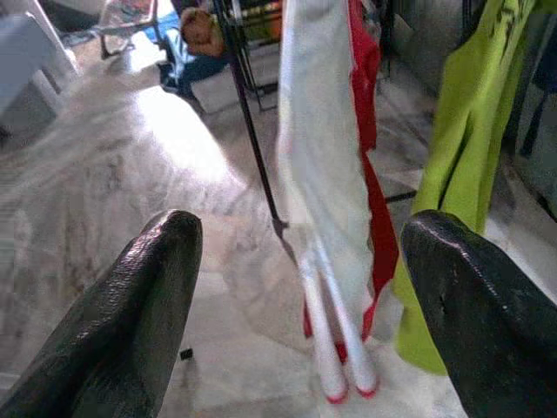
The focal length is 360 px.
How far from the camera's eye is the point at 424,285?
0.287 ft

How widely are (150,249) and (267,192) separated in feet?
2.885

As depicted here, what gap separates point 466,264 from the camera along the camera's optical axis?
0.070 m

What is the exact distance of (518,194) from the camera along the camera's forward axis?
3.121 feet

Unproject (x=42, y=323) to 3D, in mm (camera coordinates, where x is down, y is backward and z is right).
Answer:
(319, -977, -667)

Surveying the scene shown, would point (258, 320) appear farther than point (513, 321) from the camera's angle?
Yes

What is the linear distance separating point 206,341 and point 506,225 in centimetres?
81.4

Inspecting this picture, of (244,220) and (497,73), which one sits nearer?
(497,73)

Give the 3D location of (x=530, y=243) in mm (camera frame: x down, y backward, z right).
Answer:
(85, -866, 615)

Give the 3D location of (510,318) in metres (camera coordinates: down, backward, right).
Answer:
(0.018, -0.059, 0.038)

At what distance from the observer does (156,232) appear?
8.1cm

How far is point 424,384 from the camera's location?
714mm

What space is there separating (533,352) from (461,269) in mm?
19

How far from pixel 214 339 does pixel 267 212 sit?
395 mm

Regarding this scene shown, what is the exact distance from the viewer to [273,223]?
3.332 feet

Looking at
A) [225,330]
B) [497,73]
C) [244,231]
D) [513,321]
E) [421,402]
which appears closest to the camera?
[513,321]

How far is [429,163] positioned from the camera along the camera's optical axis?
30.2 centimetres

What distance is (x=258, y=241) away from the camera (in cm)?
101.9

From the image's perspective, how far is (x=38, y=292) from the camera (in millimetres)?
1054

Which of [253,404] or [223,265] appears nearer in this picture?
[253,404]

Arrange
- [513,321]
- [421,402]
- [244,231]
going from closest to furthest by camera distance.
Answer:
1. [513,321]
2. [421,402]
3. [244,231]

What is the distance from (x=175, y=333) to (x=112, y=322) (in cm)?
2.4

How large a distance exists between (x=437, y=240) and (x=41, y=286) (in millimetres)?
1270
